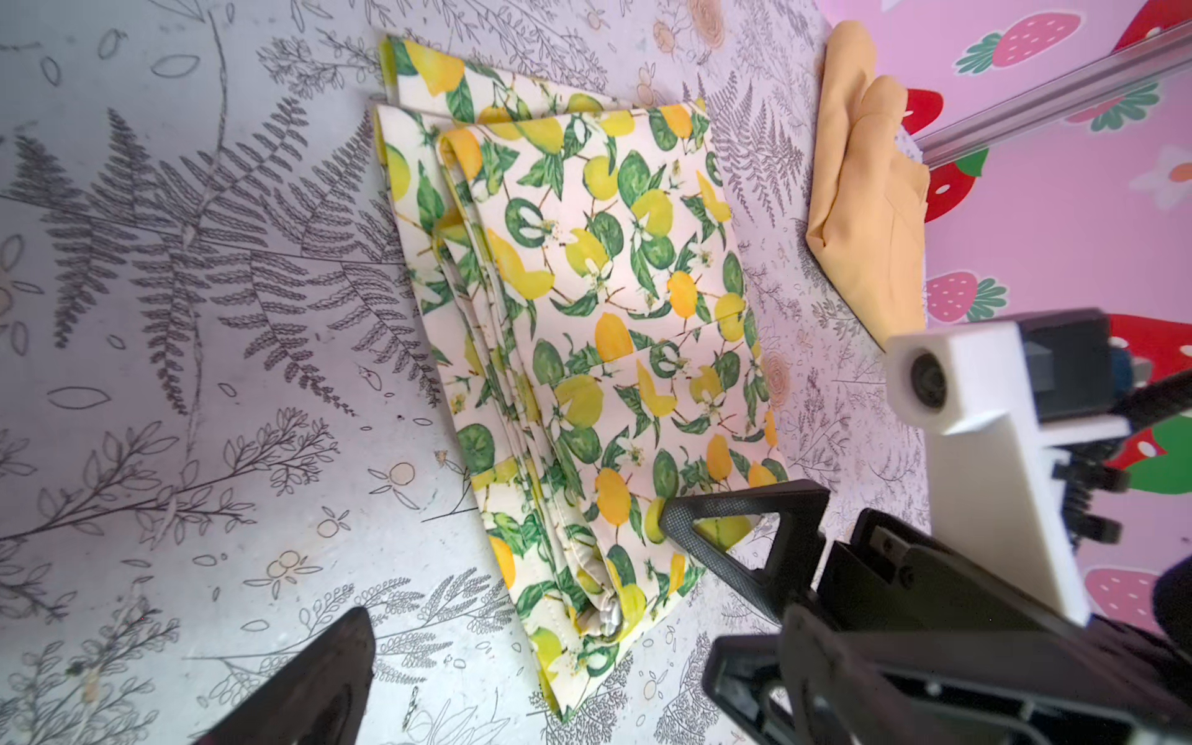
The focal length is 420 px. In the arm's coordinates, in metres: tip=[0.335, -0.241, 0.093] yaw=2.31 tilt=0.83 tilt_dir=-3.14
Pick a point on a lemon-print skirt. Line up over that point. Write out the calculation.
Lemon-print skirt: at (600, 309)
Where the gripper would land: (447, 552)
Offset right in the picture ~ 0.058 m
Offset up in the picture ~ 0.093 m
Picture right, in the arm's axes = (cos(yaw), sin(yaw)) = (cos(2.31), sin(2.31)) = (-0.674, 0.739)
Picture up, in the arm's axes = (-sin(yaw), cos(yaw)) = (-0.739, -0.674)
Move = offset right * picture right + offset up * picture up = 0.058 * (-0.674, 0.739) + 0.093 * (-0.739, -0.674) = (-0.108, -0.020) m
Target = tip + move = (0.335, -0.241) + (-0.108, -0.020) = (0.227, -0.261) m
Distance to move = sqrt((-0.108)**2 + (-0.020)**2) = 0.110 m
Lined up already (within 0.02 m)? 0.110 >= 0.02, so no
